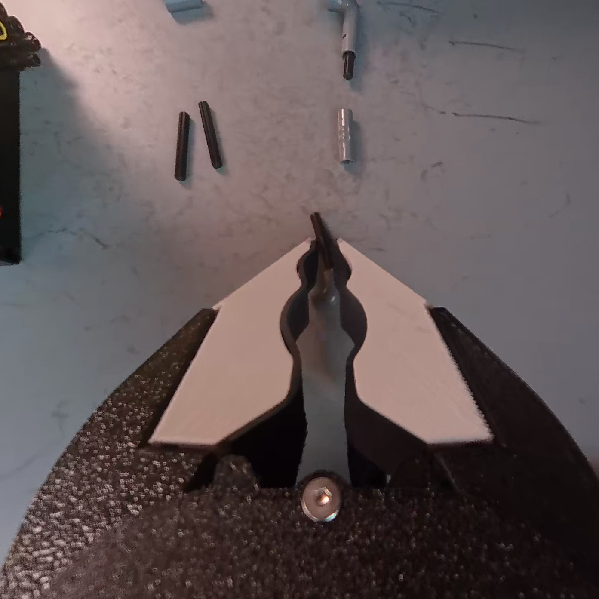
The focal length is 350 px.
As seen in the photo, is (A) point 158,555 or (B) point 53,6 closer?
(A) point 158,555

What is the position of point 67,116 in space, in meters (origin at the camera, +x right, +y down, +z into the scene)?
(-0.104, -0.084, 0.164)

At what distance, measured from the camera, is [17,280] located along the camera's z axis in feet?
0.527

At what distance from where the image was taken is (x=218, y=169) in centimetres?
15.9

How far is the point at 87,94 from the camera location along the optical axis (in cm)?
16.4

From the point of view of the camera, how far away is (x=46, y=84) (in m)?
0.165

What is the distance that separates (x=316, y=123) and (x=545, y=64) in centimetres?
11.7

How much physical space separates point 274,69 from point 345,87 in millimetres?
35

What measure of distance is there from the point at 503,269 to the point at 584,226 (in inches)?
1.74

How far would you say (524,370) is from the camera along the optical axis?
145 mm

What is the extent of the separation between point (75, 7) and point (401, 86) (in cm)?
15.8

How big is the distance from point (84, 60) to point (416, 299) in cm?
18.6

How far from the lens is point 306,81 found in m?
0.159

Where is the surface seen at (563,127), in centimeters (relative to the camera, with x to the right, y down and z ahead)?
(12.8, -8.3, 15.0)

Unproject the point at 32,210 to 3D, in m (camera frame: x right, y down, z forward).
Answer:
(-0.115, -0.040, 0.162)

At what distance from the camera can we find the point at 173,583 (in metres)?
0.048

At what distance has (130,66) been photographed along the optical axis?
164mm

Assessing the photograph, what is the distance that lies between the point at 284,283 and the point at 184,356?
0.036 meters

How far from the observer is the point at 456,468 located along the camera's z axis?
0.060 meters
